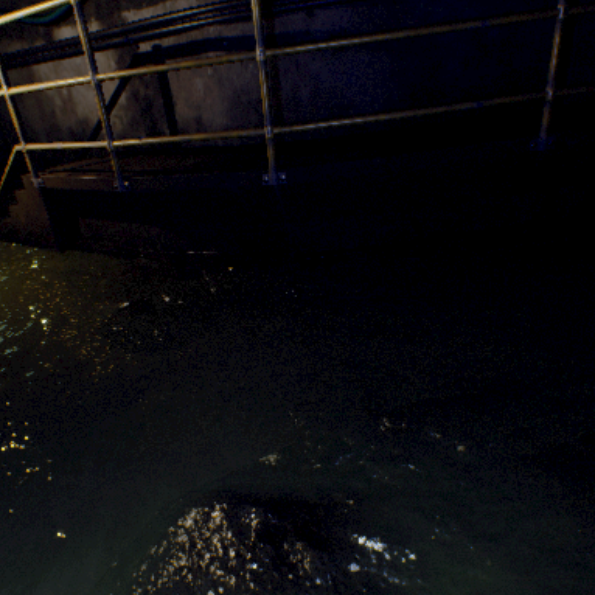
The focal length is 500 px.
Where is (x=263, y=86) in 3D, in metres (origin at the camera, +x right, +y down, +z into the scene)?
(-0.24, -1.35, 3.32)

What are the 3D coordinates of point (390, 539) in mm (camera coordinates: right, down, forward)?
(316, 837, 1679)

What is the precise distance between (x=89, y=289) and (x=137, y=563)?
11.0ft

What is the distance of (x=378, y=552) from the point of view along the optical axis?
1.61 meters

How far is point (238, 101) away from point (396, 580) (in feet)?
14.3

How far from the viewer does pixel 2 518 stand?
2057 millimetres

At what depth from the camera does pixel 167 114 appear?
529 cm

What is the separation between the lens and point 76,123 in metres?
6.18

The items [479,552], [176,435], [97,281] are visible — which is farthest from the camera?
[97,281]

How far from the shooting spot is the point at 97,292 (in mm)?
4448

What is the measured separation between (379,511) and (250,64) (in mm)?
4117

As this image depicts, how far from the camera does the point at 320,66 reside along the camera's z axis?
14.8 ft

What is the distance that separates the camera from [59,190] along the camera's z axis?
4510 millimetres

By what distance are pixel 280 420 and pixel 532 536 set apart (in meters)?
1.25

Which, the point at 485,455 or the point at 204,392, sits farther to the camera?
the point at 204,392

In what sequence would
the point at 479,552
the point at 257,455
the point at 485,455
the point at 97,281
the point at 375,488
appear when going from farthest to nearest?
the point at 97,281
the point at 257,455
the point at 485,455
the point at 375,488
the point at 479,552

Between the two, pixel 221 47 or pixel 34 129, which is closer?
pixel 221 47

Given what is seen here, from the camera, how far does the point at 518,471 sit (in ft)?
6.35

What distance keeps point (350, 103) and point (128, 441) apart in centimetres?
357

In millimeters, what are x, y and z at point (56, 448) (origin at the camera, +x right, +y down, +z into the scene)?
(-1274, 801, 2475)

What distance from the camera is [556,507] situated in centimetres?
179

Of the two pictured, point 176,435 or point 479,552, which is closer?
point 479,552

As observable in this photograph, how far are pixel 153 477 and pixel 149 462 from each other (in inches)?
4.6
